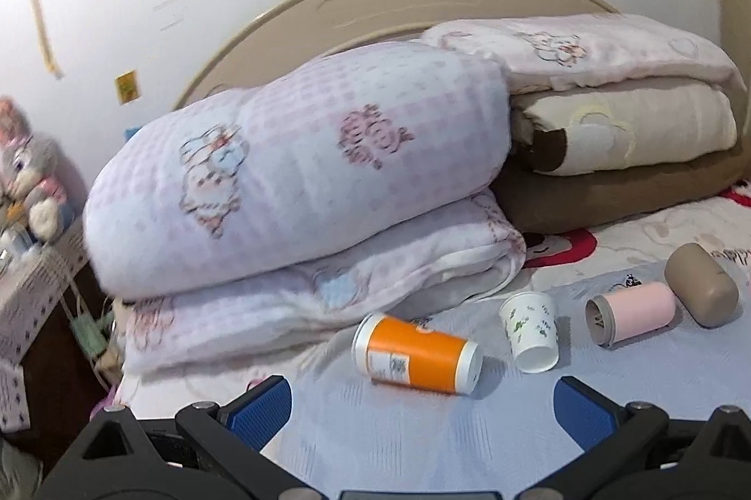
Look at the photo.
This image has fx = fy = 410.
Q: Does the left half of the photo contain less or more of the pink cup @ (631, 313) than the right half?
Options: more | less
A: less
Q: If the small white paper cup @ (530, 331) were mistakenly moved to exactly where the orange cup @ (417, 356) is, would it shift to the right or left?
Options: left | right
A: left
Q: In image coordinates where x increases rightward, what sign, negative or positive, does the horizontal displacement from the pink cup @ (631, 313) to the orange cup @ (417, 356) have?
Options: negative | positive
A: negative
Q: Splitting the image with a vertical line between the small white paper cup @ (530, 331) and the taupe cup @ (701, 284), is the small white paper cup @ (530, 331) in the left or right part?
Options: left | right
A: left
